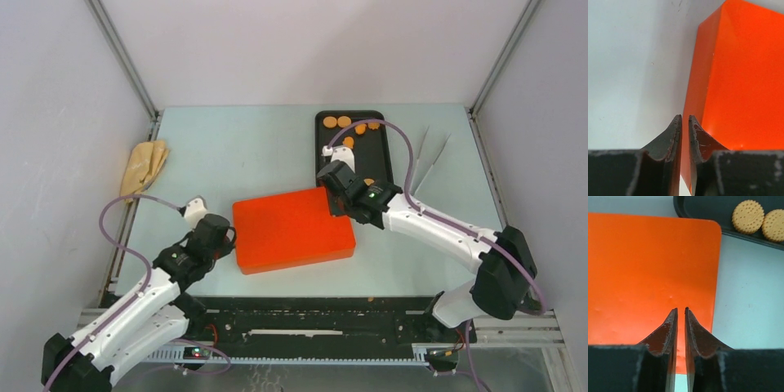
Tell me if pixel (x=623, y=204) is beyond 170 mm from the camera. True or false? True
Tell me if the tray @ (x=712, y=208) is beyond 100 mm from the camera. True or false? True
Tell me if pixel (x=738, y=372) is beyond 20 mm from the camera. True or false? True
Tell me if pixel (x=595, y=337) is beyond 500 mm from the camera. True or false? False
Tell me if the lid @ (x=610, y=273) is beyond 300 mm from the camera. True or false? False
Tell me if pixel (x=763, y=250) is beyond 430 mm from the camera. True or false? False
camera to pixel (x=746, y=292) longer than camera to pixel (x=722, y=380)? True or false? True
